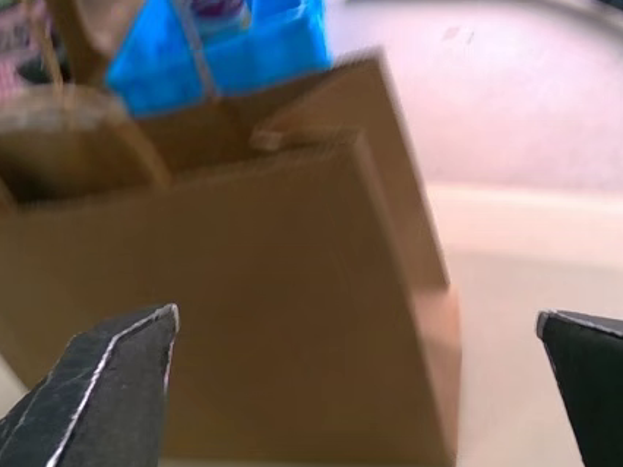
Input: what is distance of pixel <585, 423> to the camera
Output: 88 millimeters.
Input: Roughly how far is pixel <108, 400> from pixel <452, 287> in the actual scene?
Output: 230 millimeters.
Input: Which one is deeper in the image, pixel <164, 321> or pixel <108, 400>?
Output: Pixel <164, 321>.
Input: What depth would a depth sensor at the camera report for pixel <452, 287>?
Output: 279 millimeters.
Input: When you look at this picture and think about how far things are from the camera, which would you say is nearer, pixel <606, 439> or pixel <10, 442>?
Output: Pixel <10, 442>.
Input: Tell me the distance from the camera to pixel <587, 456>.
Output: 87 millimeters.
